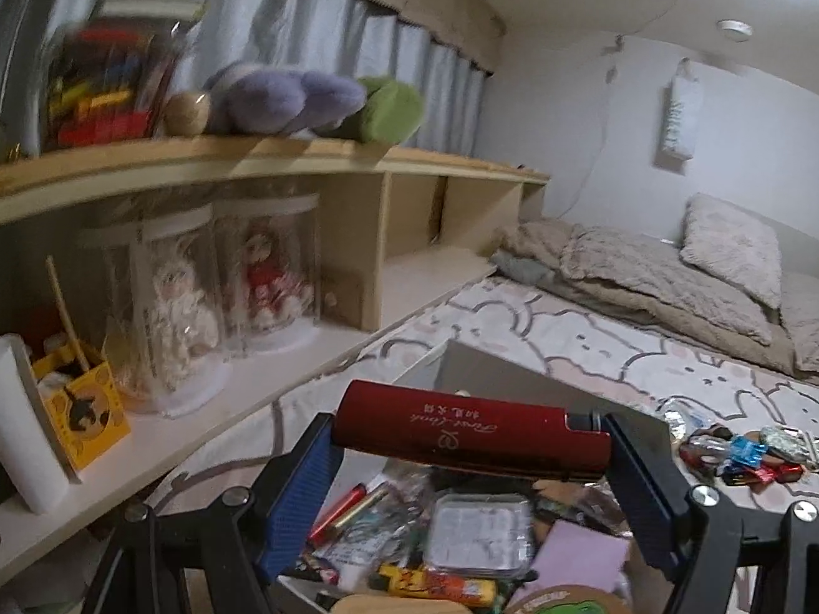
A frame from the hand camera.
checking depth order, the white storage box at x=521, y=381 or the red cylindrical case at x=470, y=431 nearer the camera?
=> The red cylindrical case.
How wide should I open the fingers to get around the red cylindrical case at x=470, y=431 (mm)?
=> 22 mm.
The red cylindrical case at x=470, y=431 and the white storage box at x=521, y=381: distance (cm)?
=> 30.3 cm.
